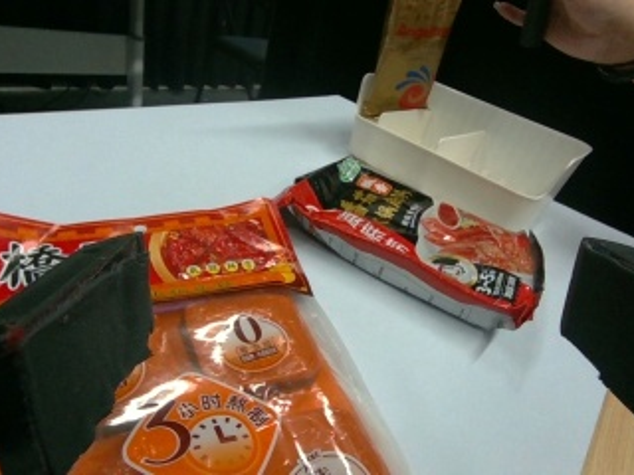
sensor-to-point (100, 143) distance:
15.2 inches
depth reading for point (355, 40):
53.7 inches
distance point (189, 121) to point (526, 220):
14.4 inches
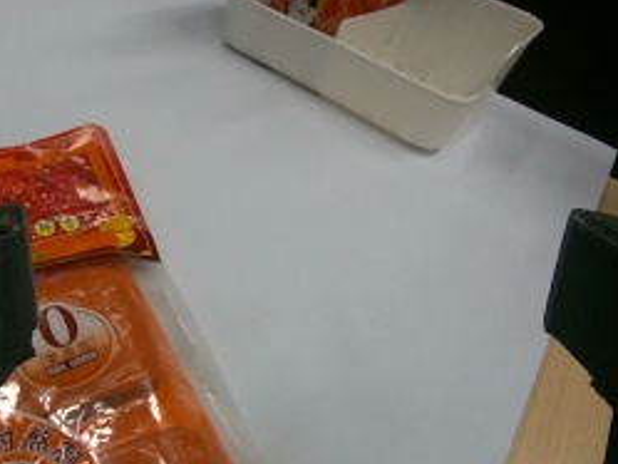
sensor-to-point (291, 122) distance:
15.6 inches
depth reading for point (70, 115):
12.6 inches
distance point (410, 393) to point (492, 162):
10.0 inches
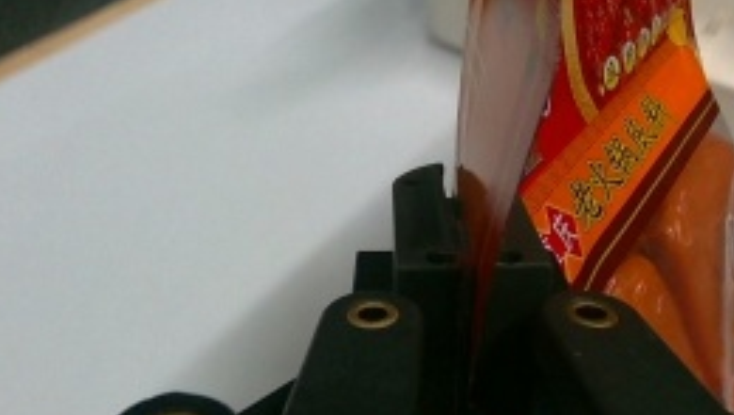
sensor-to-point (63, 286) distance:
11.0 inches
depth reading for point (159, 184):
12.6 inches
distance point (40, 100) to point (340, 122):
7.0 inches
